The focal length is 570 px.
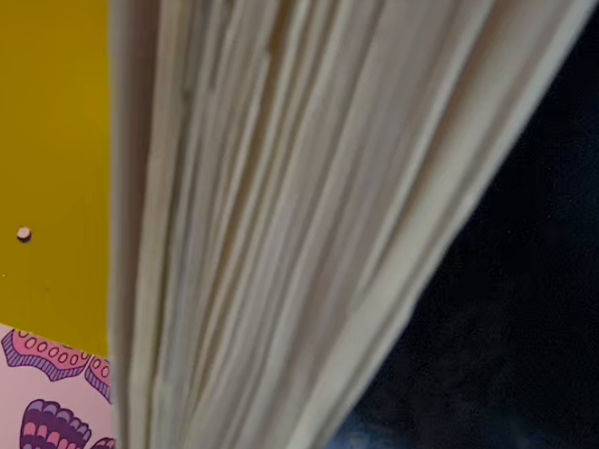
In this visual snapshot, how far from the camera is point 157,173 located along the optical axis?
6.5cm

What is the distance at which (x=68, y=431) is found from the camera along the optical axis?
2.120ft

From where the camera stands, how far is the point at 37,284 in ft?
0.707

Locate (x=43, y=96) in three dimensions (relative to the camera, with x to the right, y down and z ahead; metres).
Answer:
(-0.098, -0.047, 0.210)

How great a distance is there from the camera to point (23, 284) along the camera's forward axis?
0.698ft

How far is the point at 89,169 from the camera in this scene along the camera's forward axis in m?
0.222

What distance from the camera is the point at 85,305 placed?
0.227 m

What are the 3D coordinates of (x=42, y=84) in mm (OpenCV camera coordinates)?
(-98, -51, 209)

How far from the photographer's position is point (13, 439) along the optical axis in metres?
0.616

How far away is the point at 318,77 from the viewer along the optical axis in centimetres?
6.6

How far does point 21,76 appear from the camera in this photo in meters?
0.205
